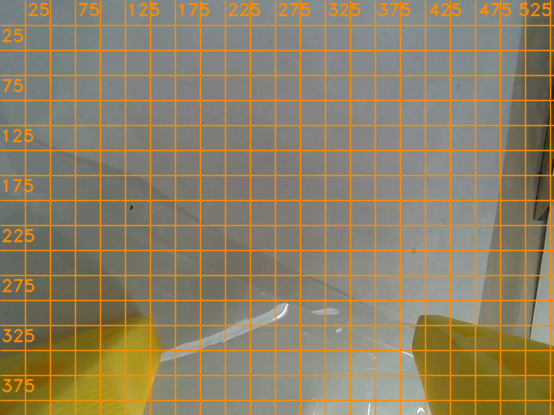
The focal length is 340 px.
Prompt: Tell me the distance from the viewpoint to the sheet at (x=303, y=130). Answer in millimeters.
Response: ~100 mm

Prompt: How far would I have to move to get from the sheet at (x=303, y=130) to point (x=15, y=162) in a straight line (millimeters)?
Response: ~71 mm

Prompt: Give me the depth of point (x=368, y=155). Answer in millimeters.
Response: ~113 mm

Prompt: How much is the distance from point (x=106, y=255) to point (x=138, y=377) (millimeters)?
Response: ~31 mm

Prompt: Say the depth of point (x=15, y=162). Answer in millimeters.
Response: ~70 mm

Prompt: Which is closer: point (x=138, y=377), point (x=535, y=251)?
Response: point (x=138, y=377)

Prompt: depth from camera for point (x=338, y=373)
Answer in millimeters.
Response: ~124 mm

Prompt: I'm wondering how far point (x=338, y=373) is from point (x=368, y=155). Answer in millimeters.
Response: ~80 mm

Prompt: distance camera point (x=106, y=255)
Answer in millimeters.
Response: ~81 mm

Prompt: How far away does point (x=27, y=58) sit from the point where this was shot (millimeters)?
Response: ~68 mm

